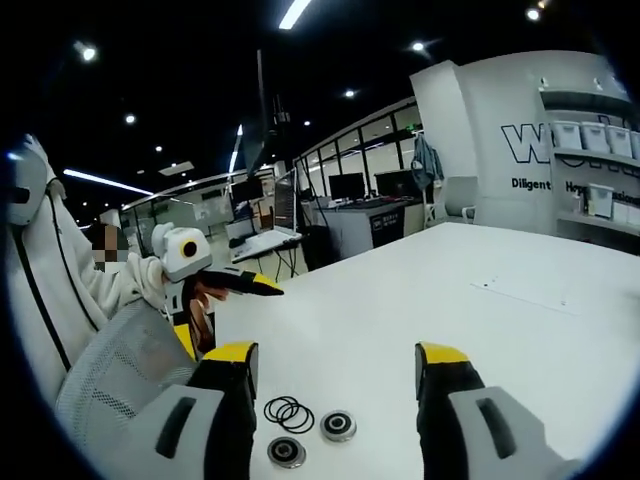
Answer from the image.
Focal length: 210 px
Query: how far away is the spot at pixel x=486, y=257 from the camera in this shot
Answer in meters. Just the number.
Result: 0.549
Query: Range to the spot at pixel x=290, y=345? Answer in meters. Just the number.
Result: 0.362
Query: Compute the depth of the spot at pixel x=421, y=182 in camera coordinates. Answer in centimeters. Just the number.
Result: 228.1
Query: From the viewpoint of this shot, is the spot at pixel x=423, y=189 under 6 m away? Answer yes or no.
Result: yes
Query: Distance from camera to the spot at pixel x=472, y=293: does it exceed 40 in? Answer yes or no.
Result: no
